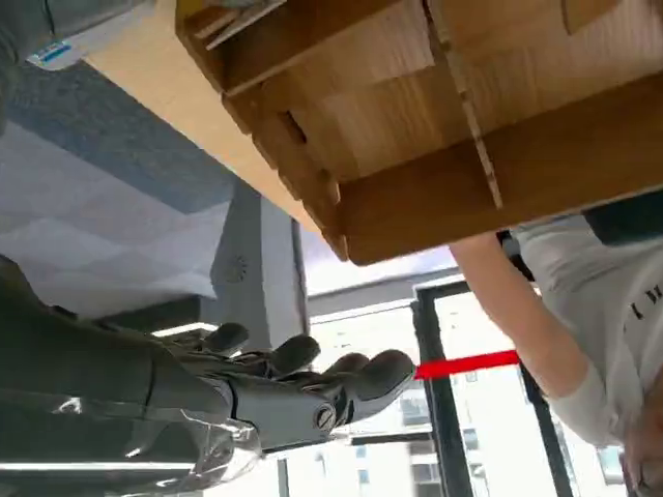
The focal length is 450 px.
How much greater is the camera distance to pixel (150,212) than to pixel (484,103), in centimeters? 183 cm
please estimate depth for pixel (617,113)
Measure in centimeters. 25 cm
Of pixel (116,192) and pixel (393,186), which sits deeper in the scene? Pixel (116,192)
